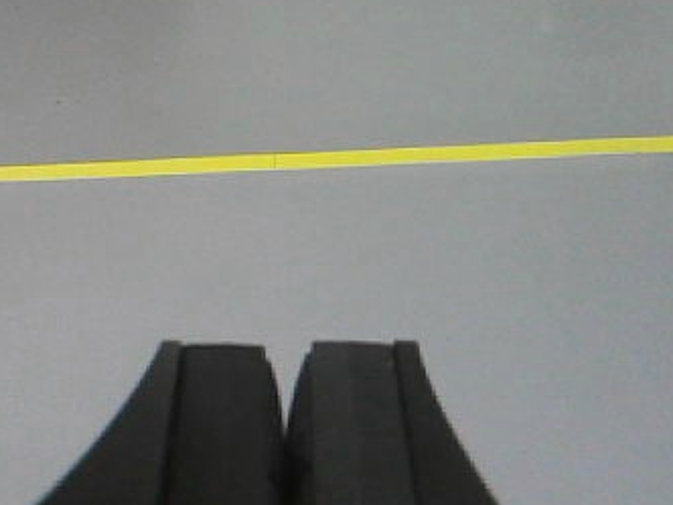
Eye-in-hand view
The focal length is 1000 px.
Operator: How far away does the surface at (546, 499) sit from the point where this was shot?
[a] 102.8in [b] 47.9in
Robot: [b]
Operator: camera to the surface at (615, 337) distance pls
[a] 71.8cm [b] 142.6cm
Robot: [b]
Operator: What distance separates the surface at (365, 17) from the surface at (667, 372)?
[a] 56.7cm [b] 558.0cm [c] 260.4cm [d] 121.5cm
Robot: [d]
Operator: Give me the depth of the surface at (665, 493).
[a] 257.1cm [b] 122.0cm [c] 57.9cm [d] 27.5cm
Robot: [b]
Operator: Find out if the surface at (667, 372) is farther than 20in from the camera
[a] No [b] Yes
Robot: [b]
